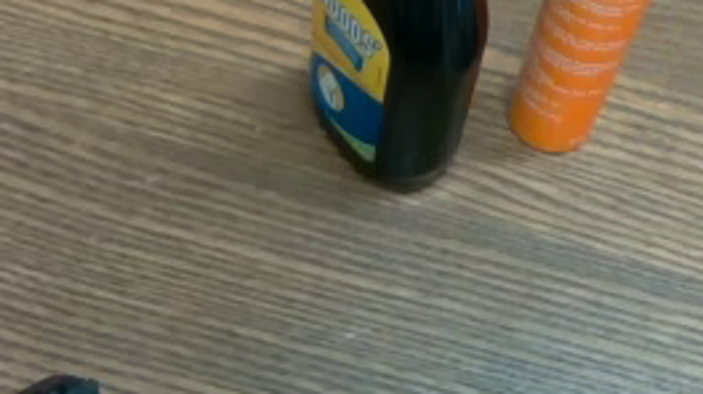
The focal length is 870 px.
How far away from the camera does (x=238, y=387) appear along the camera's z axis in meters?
0.221

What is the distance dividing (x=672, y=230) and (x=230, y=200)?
129 millimetres

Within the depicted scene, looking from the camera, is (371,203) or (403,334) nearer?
(403,334)

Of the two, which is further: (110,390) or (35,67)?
(35,67)

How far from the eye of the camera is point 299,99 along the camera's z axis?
27.1 centimetres

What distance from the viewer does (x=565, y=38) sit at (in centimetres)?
22.4

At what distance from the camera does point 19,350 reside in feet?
0.737

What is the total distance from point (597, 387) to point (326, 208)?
8.9cm

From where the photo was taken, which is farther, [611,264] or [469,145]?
[469,145]

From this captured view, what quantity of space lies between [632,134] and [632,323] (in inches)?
2.68

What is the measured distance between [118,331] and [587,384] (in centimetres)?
11.8

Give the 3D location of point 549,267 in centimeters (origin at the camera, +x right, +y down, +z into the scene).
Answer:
(5.6, 2.0, 24.3)

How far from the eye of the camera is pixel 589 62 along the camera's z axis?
22.8 cm

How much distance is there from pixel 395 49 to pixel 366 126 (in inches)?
1.32

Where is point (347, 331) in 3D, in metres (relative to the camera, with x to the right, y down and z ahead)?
(0.000, 0.034, 0.230)

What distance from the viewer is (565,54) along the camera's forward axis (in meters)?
0.229

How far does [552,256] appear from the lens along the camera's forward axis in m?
0.245

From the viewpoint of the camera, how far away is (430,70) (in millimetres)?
210

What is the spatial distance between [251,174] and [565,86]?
0.093m

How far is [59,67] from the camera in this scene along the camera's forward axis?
272 millimetres

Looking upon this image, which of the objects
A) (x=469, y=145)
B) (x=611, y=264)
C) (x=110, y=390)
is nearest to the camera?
(x=110, y=390)

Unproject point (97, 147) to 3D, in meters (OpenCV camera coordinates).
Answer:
(-0.069, -0.014, 0.257)

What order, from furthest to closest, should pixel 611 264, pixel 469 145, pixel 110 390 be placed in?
1. pixel 469 145
2. pixel 611 264
3. pixel 110 390
